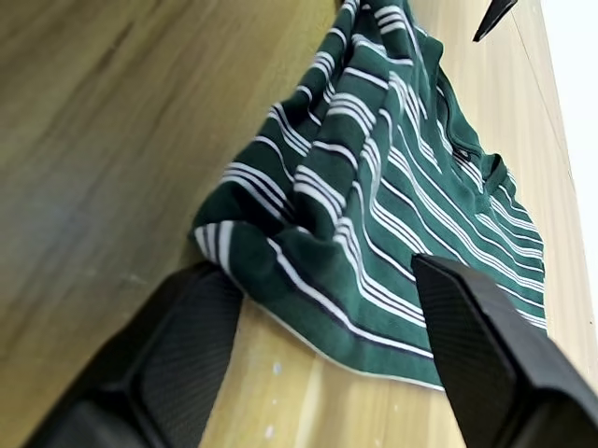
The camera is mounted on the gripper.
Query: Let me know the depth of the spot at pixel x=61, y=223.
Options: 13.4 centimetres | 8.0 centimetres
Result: 8.0 centimetres
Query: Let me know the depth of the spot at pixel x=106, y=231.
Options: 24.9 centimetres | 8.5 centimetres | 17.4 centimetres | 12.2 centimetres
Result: 8.5 centimetres
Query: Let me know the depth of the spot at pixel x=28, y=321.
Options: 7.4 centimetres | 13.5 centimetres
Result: 7.4 centimetres
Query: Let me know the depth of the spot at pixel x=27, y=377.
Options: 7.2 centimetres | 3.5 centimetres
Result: 7.2 centimetres
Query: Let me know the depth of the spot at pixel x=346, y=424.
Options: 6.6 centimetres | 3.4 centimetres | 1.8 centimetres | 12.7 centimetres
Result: 12.7 centimetres
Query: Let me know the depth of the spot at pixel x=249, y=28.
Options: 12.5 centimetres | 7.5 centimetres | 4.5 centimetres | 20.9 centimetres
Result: 12.5 centimetres
